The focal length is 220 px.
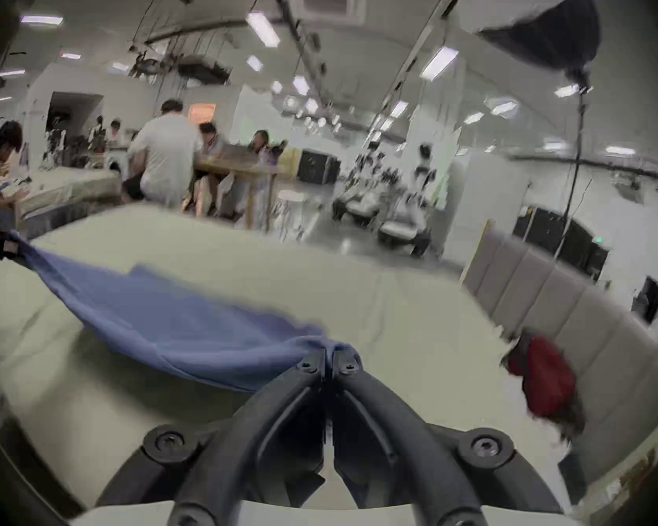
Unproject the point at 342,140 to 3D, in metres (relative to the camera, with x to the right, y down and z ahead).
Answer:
(0.464, -4.188, 6.878)

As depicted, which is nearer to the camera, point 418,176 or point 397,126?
point 418,176

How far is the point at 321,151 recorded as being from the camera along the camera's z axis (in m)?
7.16

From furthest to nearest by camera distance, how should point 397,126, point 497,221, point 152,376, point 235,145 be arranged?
point 397,126 → point 497,221 → point 235,145 → point 152,376

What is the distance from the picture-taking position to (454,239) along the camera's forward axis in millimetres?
2722

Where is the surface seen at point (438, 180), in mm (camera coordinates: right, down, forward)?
(1695, -1263, 3045)

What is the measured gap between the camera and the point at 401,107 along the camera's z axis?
565.6cm

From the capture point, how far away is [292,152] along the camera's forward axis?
715.6 cm

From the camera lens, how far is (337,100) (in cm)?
640.8

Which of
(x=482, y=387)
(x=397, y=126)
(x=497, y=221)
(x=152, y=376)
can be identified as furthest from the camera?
(x=397, y=126)

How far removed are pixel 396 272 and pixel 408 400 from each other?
683 mm

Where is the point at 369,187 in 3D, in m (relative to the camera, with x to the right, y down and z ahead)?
(0.697, -1.298, 3.693)

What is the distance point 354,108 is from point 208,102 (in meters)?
4.90

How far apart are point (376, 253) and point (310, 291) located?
6.827 feet

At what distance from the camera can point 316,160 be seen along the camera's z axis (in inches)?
281.31

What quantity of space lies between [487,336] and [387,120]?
7.59m

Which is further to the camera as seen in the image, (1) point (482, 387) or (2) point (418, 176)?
(2) point (418, 176)

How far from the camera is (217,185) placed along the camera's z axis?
249.1cm

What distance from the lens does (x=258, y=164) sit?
199.8 centimetres

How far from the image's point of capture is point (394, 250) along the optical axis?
2.84 metres

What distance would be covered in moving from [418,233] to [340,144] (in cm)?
562.7

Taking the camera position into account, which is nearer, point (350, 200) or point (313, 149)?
point (350, 200)

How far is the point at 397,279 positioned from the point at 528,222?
409.7 centimetres
